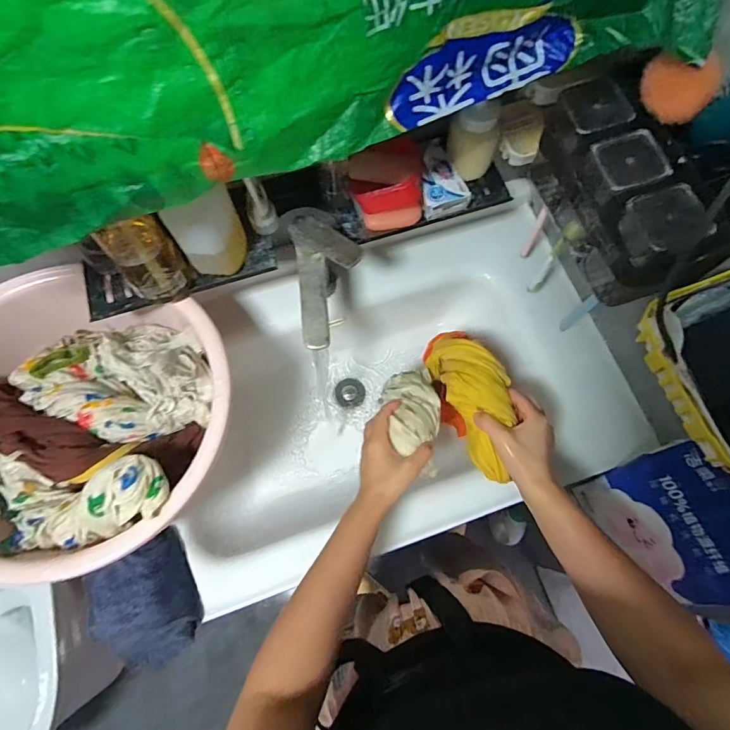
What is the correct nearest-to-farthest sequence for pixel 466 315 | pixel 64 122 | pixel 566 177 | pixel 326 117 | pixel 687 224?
pixel 64 122 → pixel 326 117 → pixel 687 224 → pixel 566 177 → pixel 466 315

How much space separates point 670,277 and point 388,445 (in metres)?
0.34

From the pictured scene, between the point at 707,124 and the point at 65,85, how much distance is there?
0.53 metres

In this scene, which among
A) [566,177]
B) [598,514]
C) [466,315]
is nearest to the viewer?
[566,177]

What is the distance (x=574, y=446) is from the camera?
67.1cm

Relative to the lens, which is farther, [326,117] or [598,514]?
[598,514]

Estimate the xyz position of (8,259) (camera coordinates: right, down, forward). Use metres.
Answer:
(-0.297, -0.088, 0.361)

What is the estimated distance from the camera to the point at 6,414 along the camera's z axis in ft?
1.69

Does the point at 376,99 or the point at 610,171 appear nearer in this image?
the point at 376,99

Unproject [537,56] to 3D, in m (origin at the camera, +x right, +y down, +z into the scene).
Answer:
(0.146, -0.261, 0.367)

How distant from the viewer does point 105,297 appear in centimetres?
56.5

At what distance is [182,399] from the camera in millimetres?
571

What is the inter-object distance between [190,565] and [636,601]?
1.749 feet

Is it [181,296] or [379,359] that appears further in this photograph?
[379,359]

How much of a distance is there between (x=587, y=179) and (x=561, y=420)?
1.258ft

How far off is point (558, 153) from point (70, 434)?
653 millimetres

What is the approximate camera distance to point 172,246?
51.8cm

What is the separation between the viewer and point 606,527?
67.2 cm

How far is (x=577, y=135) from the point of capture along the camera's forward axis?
44.0cm

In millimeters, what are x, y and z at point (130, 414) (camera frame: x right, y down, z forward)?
(-295, 62, 546)

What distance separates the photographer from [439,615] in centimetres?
47.7

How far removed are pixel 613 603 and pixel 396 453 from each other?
0.857 ft

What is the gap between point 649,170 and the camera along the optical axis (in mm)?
409
